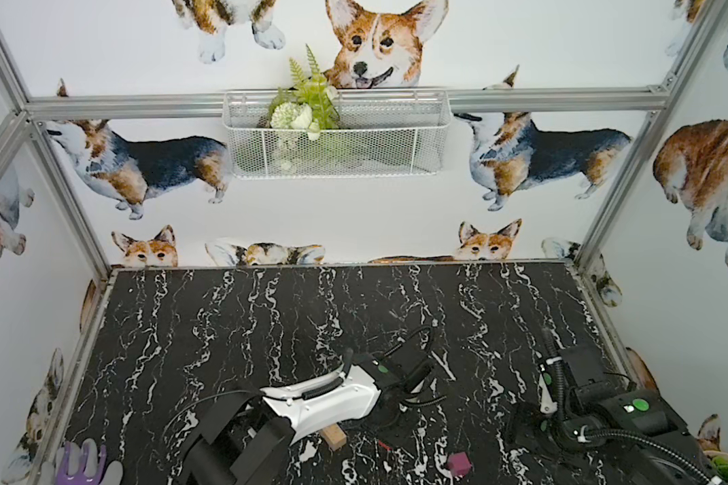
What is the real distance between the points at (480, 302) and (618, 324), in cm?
31.9
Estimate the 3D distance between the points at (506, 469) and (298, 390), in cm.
51.5
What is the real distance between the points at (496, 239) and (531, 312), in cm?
20.6
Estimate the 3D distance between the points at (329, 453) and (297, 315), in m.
0.335
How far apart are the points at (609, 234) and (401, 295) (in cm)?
50.3
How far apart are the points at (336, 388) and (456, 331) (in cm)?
56.5
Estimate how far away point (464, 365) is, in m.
1.058
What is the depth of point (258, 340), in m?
1.105
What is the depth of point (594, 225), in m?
1.190
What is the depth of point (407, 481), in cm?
90.1
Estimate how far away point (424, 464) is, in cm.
91.9
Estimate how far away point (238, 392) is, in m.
0.552
